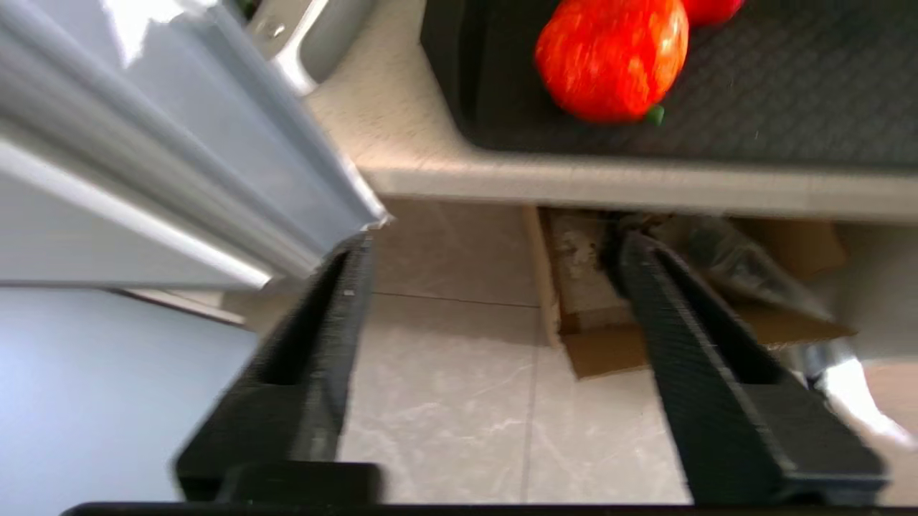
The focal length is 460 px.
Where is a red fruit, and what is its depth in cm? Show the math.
Location: (613, 41)
Opposite edges: (535, 61), (683, 61)
Size in pixels = 683 - 535 = 148 px
Physical size ≈ 7.8 cm
Depth = focal length · physical size / size in pixels = 460 · 7.8 / 148 = 24.2 cm
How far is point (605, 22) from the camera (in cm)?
22.9
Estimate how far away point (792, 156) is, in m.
0.264
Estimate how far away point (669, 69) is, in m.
0.230
